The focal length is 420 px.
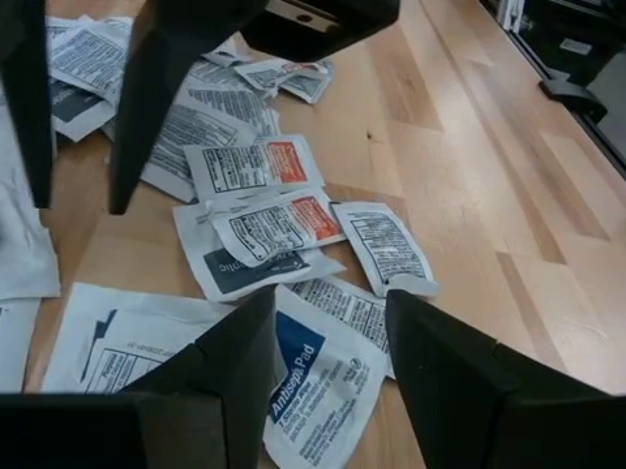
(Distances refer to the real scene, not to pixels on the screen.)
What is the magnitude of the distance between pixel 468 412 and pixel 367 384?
0.075m

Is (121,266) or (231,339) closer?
(231,339)

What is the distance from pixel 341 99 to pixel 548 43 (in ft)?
1.572

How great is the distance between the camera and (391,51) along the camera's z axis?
1.132 feet

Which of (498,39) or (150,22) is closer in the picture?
(150,22)

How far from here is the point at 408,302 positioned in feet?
0.321

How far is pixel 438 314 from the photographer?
0.090 meters

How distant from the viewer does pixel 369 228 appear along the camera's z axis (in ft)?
0.619

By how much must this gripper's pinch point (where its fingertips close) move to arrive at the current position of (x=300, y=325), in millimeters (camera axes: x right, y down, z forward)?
(-10, 10, 31)

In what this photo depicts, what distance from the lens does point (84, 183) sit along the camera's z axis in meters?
0.161

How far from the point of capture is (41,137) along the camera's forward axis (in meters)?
0.107

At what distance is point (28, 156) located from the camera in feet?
0.354

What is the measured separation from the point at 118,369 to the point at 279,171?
113 mm

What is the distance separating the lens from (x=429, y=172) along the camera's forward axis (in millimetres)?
241

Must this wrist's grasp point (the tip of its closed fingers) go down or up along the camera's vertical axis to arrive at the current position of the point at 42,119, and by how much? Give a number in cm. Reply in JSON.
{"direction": "up", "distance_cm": 5.0}

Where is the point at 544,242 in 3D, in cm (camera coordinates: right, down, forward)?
(12.1, 0.4, 22.6)

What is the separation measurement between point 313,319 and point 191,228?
58 mm

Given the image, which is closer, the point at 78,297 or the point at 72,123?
the point at 78,297

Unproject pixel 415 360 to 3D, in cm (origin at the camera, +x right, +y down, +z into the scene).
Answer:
(2.1, 2.6, 8.7)

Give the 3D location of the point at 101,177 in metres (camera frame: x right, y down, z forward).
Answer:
(-0.085, -0.023, 0.166)

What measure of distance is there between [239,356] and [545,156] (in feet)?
0.970

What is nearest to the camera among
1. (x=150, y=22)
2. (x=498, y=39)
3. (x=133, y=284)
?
(x=150, y=22)

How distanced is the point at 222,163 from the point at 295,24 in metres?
0.063

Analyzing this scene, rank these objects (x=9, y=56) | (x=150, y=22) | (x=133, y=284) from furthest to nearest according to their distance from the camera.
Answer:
(x=133, y=284) → (x=150, y=22) → (x=9, y=56)

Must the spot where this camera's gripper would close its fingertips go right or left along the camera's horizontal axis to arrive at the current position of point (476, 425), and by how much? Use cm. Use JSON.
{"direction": "right", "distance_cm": 2.0}

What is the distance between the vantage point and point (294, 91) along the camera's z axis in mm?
249

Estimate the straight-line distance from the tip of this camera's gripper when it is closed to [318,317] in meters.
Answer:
0.036
